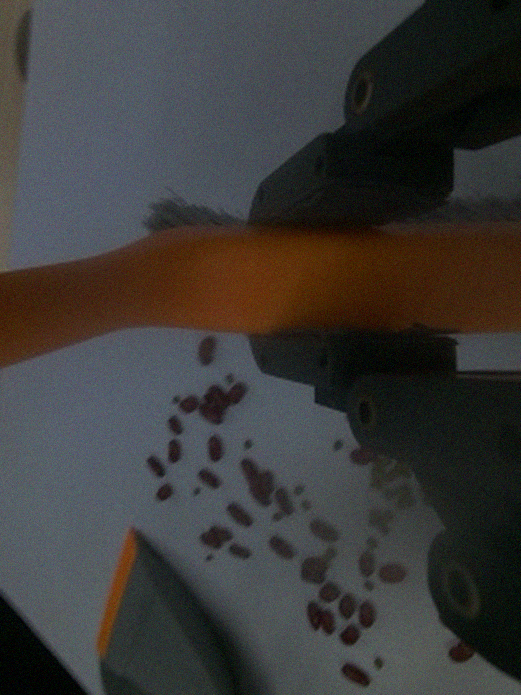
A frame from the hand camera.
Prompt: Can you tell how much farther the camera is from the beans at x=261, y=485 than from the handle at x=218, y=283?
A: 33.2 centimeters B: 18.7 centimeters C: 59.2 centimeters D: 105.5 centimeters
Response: B

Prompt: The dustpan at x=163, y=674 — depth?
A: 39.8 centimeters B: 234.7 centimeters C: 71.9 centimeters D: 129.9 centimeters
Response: A

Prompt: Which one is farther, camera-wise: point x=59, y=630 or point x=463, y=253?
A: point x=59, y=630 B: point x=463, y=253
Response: A

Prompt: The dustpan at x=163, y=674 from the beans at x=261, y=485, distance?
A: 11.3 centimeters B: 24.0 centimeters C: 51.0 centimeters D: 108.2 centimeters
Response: B

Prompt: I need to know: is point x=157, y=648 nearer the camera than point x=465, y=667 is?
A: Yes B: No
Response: B

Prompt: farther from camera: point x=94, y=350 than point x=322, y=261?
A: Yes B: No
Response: A

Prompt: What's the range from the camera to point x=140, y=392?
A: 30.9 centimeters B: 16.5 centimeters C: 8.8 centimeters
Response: A

